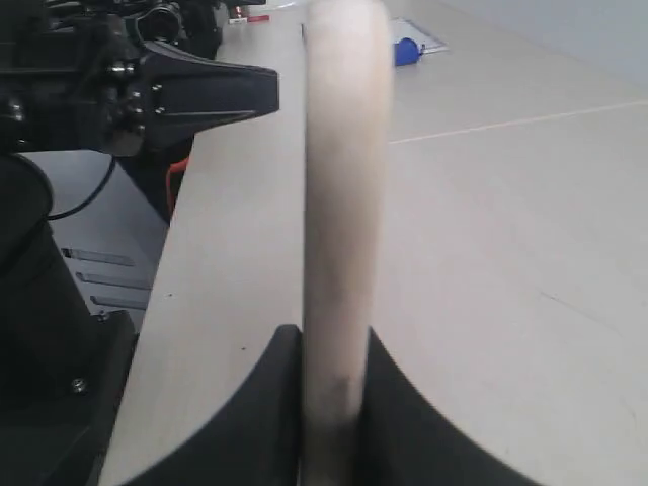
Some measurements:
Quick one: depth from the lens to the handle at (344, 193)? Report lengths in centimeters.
Around 7.0cm
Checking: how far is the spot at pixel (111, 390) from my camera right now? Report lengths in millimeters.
Around 361mm
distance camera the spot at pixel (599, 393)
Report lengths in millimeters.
Around 328mm
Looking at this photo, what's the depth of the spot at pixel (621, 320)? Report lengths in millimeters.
Around 379mm
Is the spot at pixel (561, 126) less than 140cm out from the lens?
Yep
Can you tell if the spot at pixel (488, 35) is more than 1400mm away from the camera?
Nope
